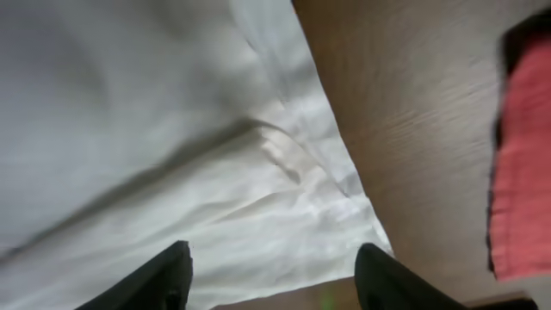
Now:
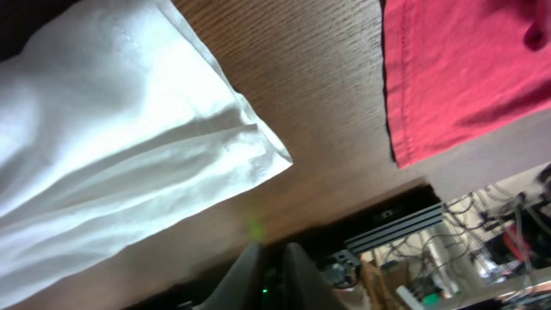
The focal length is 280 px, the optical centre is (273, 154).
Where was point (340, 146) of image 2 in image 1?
[436, 252]
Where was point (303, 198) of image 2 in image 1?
hidden
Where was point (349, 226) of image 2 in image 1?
out of view
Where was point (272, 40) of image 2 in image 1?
[395, 168]
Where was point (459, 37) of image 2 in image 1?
out of view
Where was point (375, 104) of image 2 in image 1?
[478, 220]
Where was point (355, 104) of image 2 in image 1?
[458, 219]
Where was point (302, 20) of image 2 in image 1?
[423, 156]
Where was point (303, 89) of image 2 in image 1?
[412, 203]
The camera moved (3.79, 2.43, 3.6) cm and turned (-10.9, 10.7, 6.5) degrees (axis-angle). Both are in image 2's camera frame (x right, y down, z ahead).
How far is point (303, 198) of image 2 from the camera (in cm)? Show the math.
In image 1: hidden, so can't triangulate
Estimated depth ≈ 24.3 cm
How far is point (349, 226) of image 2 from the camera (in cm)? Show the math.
In image 1: out of view, so can't triangulate
Estimated depth ≈ 28.9 cm
